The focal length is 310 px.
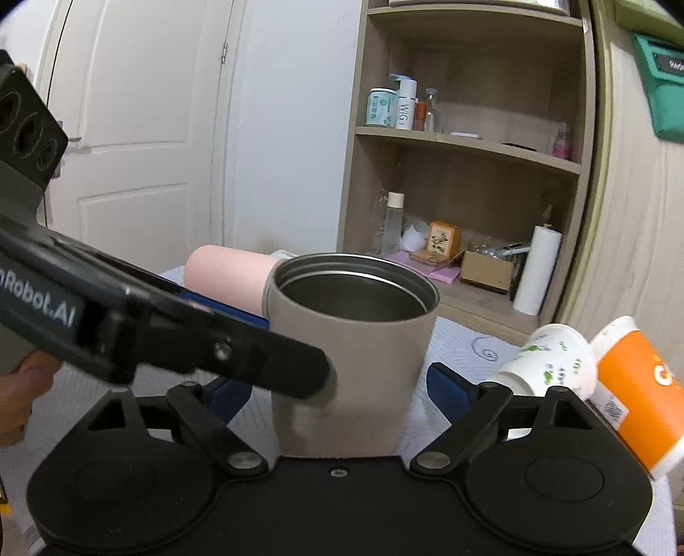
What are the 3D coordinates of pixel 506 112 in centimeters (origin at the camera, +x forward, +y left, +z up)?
(62.3, -42.8, 47.0)

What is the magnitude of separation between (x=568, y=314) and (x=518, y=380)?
1.212 ft

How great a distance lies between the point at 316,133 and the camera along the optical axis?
3.430 ft

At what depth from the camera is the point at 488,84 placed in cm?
61.8

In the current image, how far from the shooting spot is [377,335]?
0.11m

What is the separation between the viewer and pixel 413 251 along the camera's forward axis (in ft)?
2.43

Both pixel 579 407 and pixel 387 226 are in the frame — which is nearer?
pixel 579 407

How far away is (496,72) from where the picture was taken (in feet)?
1.94

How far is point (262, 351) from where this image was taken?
0.08 meters

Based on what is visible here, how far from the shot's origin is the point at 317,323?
0.359 ft

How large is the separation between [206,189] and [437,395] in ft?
4.62

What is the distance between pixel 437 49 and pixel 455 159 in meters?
0.32

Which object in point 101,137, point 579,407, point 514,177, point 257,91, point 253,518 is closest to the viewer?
point 253,518

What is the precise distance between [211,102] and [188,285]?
1232 millimetres

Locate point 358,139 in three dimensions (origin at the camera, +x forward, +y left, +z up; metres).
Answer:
(0.622, -0.043, 0.340)

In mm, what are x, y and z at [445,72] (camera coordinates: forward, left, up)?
(667, -290, 608)

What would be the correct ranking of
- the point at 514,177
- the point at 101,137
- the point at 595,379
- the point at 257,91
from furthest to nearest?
the point at 257,91 → the point at 101,137 → the point at 514,177 → the point at 595,379

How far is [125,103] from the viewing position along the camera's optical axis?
0.81 metres

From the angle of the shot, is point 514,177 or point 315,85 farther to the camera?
point 315,85

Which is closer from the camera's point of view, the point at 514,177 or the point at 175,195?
the point at 514,177

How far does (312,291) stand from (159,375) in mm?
141

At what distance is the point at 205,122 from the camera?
44.37 inches

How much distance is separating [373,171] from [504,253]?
0.37 m
